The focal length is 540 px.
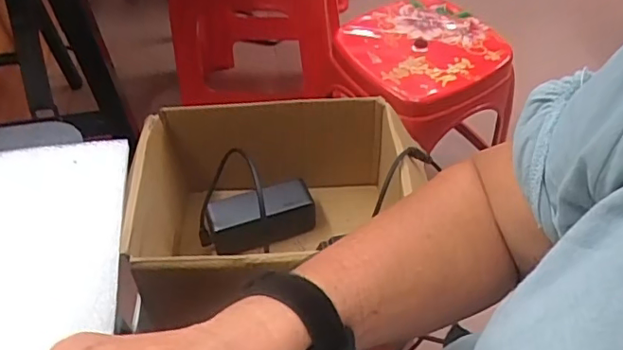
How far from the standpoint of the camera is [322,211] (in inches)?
28.04

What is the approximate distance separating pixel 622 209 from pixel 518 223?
0.10 m

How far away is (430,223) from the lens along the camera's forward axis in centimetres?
33.5

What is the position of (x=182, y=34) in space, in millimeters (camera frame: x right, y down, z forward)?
(-253, -276, 1061)

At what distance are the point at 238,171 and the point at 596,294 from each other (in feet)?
1.78

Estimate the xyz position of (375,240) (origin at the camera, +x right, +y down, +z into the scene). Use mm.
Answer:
(38, 39, 319)

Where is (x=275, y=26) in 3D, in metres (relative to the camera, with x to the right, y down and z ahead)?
(-0.091, -0.379, 1.384)

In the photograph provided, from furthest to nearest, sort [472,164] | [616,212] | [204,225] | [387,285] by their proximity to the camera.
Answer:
[204,225]
[472,164]
[387,285]
[616,212]

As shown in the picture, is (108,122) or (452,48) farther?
(452,48)

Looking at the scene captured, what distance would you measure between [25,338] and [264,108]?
0.41m

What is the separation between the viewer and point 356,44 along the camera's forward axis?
95.1cm

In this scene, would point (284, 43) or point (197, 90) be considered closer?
point (197, 90)

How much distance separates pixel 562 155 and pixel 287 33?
1172mm

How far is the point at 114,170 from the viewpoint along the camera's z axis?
1.132 feet

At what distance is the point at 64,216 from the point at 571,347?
27.7 centimetres

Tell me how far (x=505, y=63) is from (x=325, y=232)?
1.575 ft

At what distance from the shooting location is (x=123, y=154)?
35.8 centimetres

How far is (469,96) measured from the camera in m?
0.91

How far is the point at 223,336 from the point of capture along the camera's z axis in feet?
0.80

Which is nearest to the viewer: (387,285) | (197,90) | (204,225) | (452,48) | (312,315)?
(312,315)

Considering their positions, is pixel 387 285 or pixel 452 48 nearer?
pixel 387 285

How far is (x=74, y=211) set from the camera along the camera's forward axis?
326mm

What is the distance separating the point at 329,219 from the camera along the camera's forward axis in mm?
719
